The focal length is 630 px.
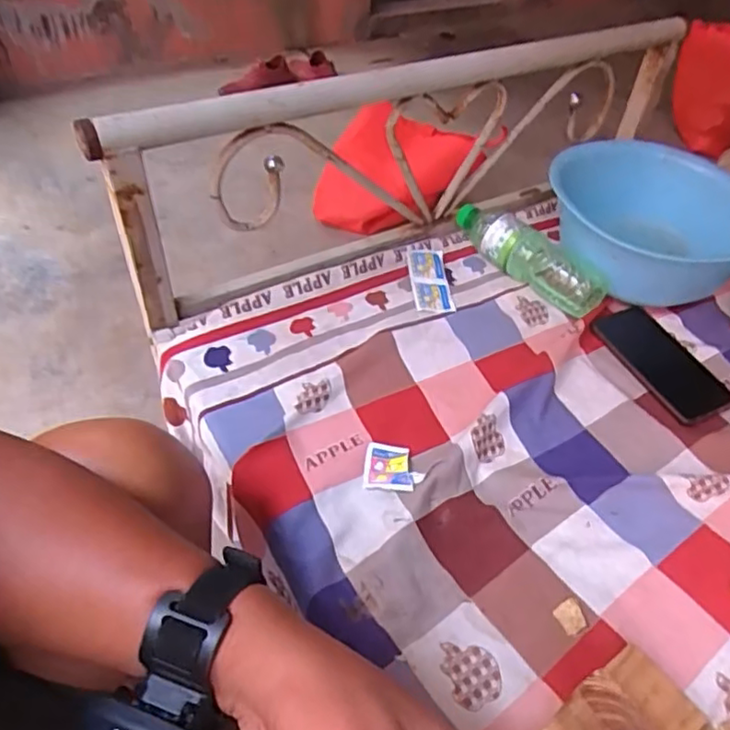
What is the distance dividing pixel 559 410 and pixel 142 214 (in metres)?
0.440

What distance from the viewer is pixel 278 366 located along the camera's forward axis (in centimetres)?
66.1

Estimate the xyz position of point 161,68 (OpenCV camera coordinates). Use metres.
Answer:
(-0.515, -0.756, 1.695)

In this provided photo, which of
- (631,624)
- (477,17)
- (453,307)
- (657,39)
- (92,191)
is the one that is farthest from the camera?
(477,17)

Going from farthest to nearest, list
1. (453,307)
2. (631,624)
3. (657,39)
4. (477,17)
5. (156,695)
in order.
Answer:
1. (477,17)
2. (657,39)
3. (453,307)
4. (631,624)
5. (156,695)

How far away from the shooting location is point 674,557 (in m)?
0.523

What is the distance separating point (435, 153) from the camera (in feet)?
4.892

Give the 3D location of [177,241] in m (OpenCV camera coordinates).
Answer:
(-0.369, -0.243, 1.299)

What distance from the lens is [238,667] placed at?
28.6 centimetres

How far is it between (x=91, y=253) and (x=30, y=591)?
1.070 m

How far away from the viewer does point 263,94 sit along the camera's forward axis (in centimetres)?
58.8

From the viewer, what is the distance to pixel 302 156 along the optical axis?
1.279m

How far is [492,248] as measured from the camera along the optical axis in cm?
76.7

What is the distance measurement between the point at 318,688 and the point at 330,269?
529 mm

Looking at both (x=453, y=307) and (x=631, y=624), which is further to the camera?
(x=453, y=307)

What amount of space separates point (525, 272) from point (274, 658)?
598 millimetres

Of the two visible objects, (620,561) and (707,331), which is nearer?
(620,561)

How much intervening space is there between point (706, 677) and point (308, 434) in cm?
38.3

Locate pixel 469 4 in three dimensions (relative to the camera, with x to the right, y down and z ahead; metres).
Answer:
(0.365, -1.250, 2.222)

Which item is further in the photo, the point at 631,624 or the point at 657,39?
the point at 657,39

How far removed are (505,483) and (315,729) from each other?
348 mm

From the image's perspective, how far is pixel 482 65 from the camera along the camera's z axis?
0.708 m

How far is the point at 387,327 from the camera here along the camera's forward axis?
708mm
